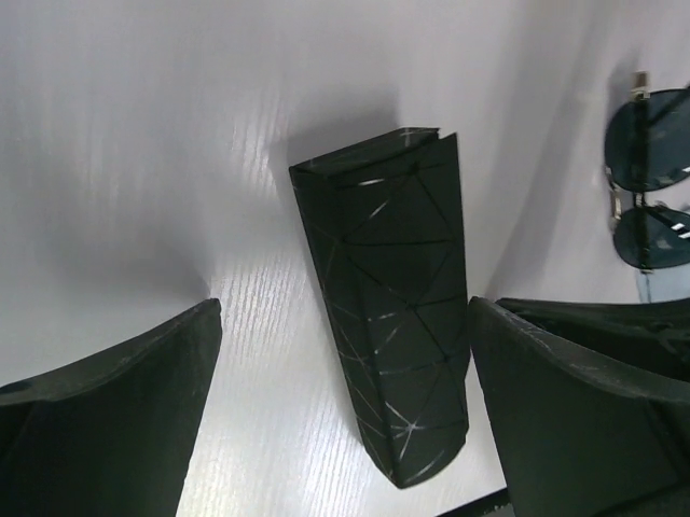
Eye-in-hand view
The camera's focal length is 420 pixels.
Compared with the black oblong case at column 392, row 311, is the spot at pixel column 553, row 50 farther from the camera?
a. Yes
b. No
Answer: a
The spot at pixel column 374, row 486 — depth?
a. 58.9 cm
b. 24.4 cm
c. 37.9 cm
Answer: b
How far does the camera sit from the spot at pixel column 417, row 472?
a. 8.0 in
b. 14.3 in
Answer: a
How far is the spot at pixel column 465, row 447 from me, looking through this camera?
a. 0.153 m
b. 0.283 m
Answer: b
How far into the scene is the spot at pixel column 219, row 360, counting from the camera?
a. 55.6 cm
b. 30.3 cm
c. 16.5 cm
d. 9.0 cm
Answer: c
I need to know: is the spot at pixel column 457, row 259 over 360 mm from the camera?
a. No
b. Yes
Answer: a
